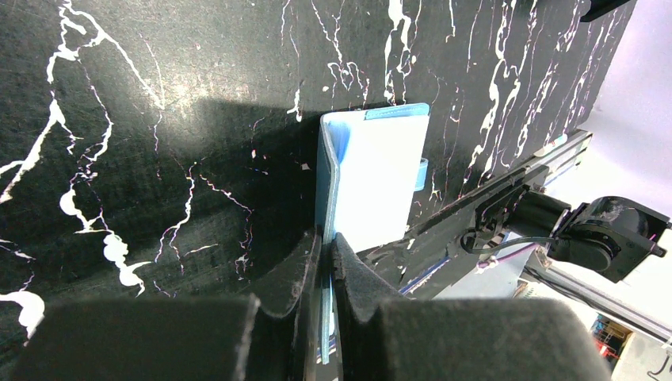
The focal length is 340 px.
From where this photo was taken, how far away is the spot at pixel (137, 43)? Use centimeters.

Approx. 12 centimeters.

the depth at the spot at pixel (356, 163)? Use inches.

Approx. 8 inches.

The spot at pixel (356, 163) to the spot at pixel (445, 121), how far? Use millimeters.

Approx. 116 millimeters.

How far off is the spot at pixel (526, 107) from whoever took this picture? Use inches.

Approx. 15 inches.

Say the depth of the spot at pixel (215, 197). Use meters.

Approx. 0.16 meters.

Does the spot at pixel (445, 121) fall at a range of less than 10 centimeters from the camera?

No.

